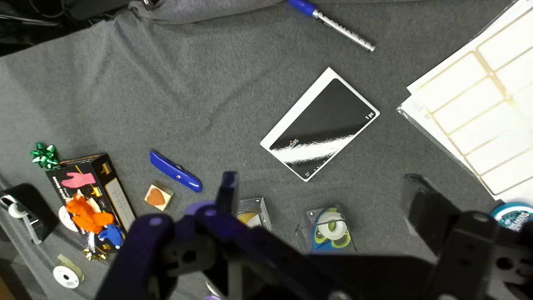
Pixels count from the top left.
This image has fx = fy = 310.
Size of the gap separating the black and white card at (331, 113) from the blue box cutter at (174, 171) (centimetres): 17.1
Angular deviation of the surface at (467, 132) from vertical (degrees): 90
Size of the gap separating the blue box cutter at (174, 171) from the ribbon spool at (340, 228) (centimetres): 26.6
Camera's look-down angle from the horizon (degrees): 64
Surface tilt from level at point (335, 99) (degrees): 1
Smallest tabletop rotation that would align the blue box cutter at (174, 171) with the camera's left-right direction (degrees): 30
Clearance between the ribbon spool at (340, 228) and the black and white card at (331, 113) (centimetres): 7.1
